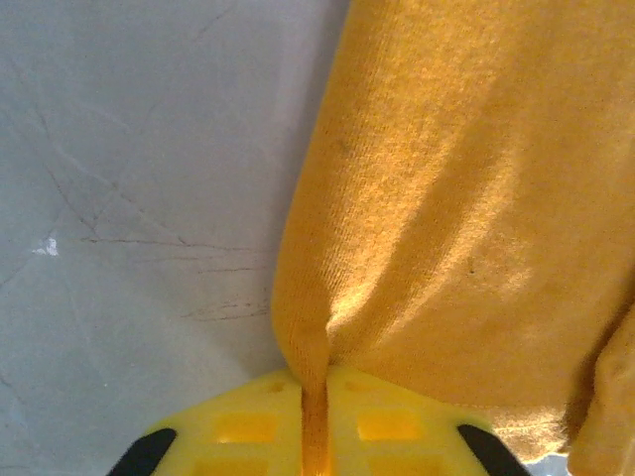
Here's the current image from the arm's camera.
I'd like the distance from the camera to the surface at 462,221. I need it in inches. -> 3.4
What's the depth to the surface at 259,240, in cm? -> 7.8
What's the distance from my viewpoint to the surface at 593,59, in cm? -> 8.3
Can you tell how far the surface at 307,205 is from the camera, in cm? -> 7.6
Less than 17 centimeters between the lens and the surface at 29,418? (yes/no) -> Yes
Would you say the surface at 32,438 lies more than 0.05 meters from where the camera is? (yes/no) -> Yes
